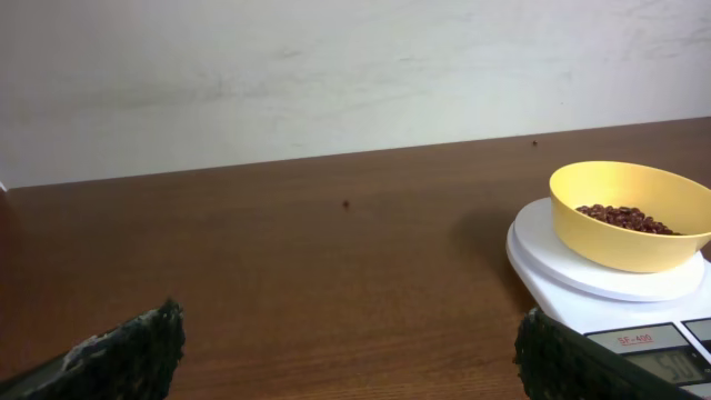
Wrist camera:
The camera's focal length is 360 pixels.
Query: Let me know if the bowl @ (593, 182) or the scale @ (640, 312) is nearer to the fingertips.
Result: the scale
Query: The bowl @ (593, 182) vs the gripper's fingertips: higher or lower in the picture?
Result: higher
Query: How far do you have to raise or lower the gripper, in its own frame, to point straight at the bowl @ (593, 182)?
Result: down: 64 mm
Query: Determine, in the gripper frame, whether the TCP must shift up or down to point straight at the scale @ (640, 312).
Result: down
